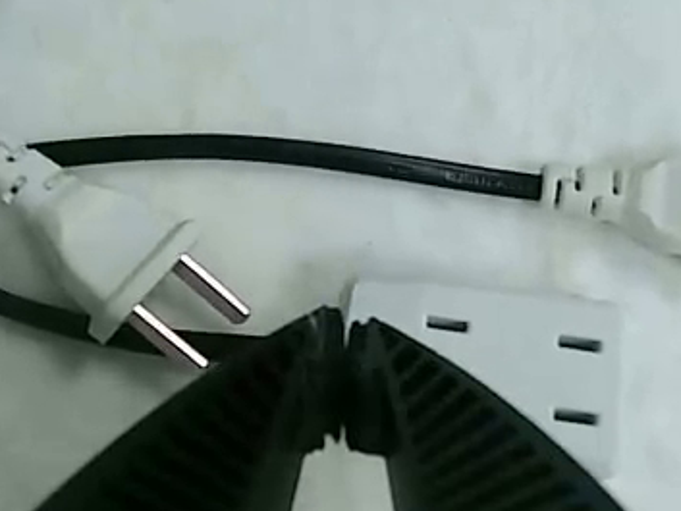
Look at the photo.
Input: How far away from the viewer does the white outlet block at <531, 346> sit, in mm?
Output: 147 mm
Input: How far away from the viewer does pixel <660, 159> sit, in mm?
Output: 172 mm
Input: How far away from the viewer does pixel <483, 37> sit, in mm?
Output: 181 mm
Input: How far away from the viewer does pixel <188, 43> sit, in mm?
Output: 171 mm
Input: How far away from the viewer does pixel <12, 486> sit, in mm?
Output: 149 mm
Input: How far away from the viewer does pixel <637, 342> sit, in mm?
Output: 172 mm
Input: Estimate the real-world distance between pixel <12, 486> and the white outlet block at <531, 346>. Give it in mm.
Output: 89 mm
